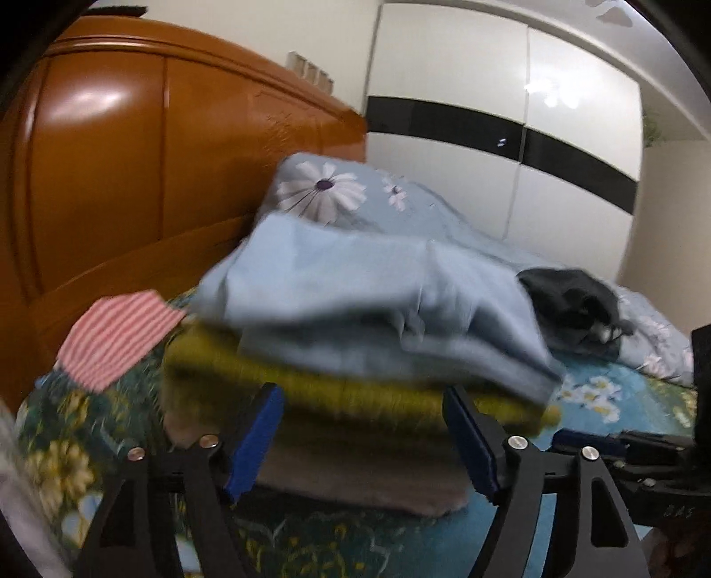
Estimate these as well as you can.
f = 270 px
Question: does the dark garment exceed 100 centimetres in distance from the camera
(yes/no)
(Use "N/A" if it's out of view.)
Answer: No.

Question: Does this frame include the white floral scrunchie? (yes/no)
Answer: No.

Question: Distance from the surface at <514, 367> to the surface at <389, 317>?
Answer: ~8.0 centimetres

Question: Compare the depth of the surface at <174, 199> and the surface at <564, 189>; which is closer to the camera?
Answer: I'd say the surface at <174, 199>.

